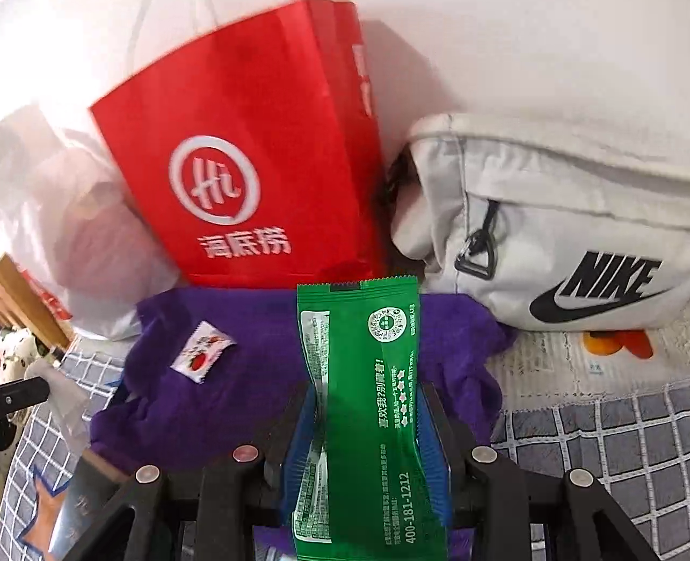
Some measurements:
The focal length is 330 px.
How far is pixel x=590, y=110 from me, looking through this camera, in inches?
Approx. 9.3 inches.

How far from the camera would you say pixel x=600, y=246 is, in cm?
Approx. 18.9 centimetres.

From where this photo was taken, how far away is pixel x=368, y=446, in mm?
Approx. 104 millimetres.

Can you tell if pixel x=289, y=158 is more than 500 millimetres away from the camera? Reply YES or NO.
NO.

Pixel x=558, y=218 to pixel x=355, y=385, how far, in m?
Approx. 0.186 metres.

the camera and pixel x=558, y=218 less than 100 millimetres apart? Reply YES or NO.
NO.

